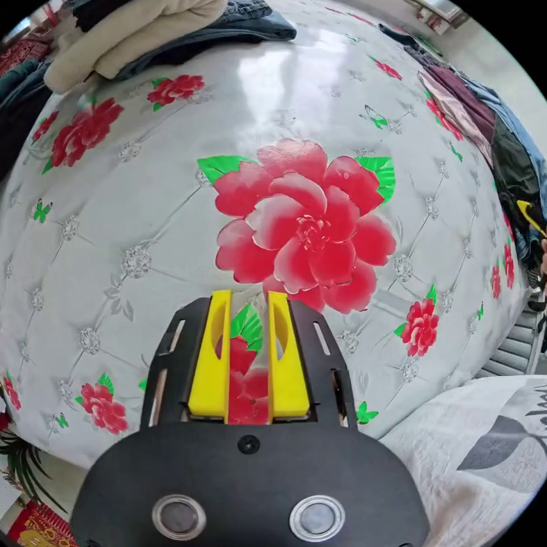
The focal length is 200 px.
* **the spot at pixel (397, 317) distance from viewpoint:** 7.9 inches
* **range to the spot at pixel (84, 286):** 5.9 inches
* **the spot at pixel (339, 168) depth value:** 7.9 inches
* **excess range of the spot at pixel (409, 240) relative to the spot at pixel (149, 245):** 1.7 inches
